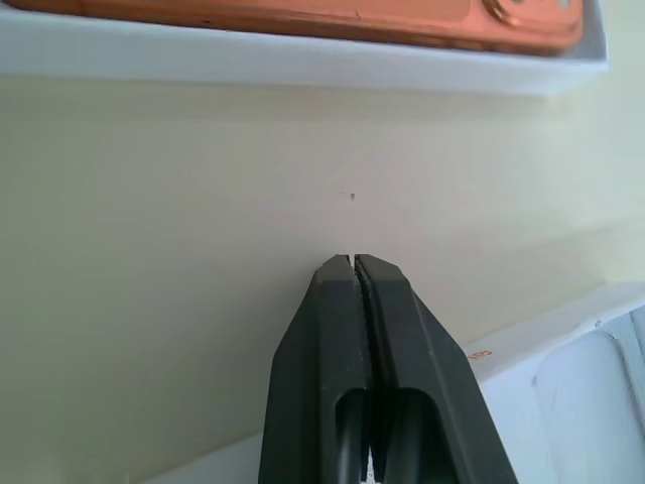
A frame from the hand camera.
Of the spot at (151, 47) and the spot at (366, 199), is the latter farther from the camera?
yes
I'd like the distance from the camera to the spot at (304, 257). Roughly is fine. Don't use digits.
ten centimetres
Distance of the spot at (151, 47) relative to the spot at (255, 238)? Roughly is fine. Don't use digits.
five centimetres
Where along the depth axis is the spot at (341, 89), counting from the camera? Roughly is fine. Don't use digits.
eleven centimetres
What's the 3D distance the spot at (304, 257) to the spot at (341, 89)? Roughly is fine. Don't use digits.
five centimetres
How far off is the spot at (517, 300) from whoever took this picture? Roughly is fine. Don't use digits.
twelve centimetres
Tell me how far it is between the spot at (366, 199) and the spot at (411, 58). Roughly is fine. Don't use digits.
four centimetres
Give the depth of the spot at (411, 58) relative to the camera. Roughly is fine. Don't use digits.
ten centimetres
